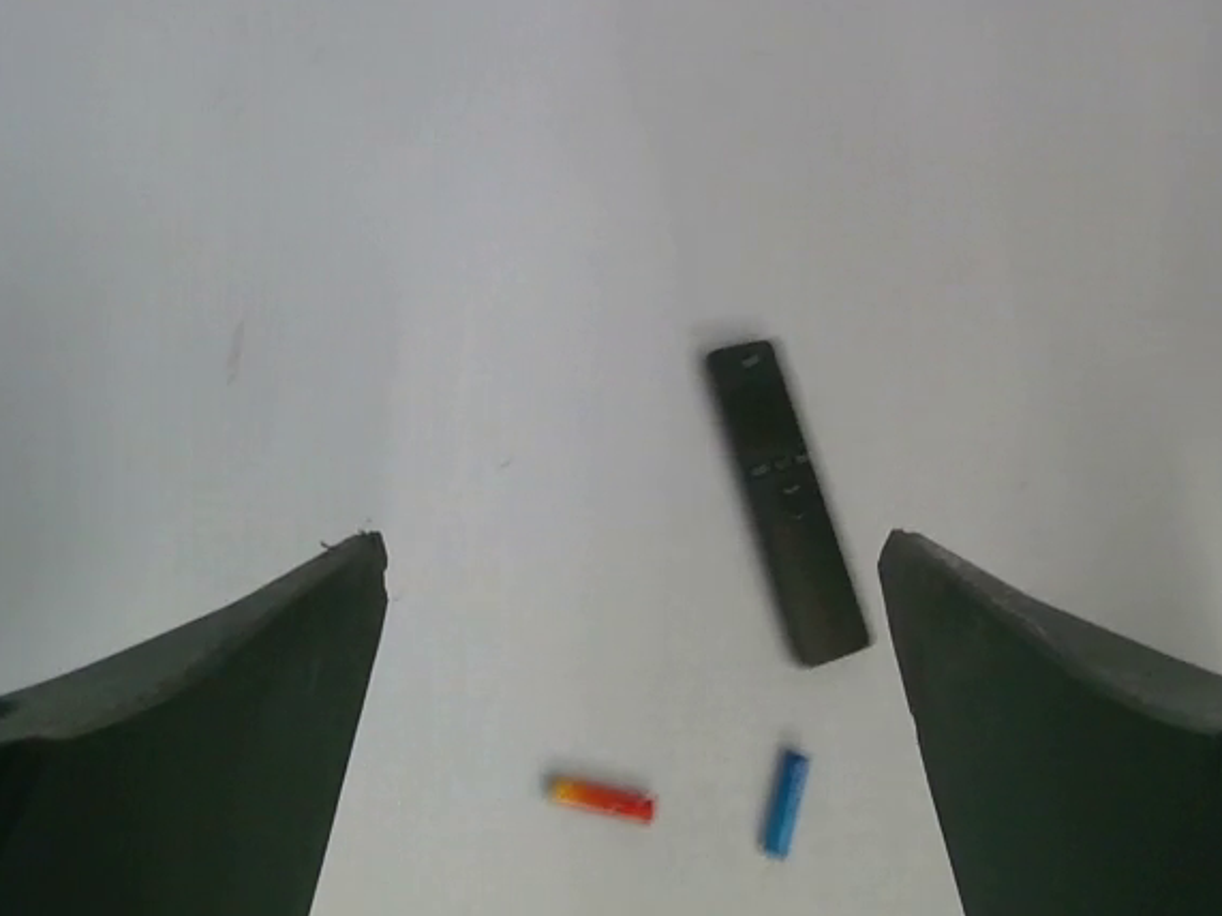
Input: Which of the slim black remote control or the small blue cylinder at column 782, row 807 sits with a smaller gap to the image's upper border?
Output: The slim black remote control.
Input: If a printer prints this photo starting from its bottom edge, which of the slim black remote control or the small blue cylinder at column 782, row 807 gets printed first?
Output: The small blue cylinder.
